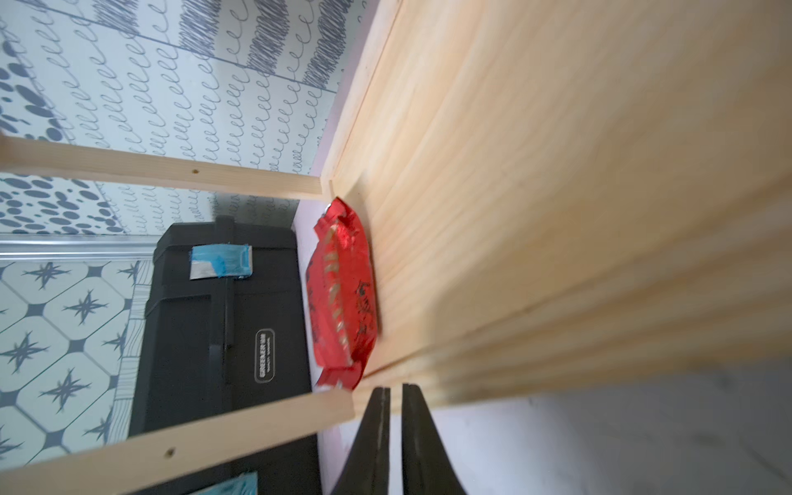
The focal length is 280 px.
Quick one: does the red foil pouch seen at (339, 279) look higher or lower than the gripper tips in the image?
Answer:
higher
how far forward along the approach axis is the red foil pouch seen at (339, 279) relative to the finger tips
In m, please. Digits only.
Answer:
0.060
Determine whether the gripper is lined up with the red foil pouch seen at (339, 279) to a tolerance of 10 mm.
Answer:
no
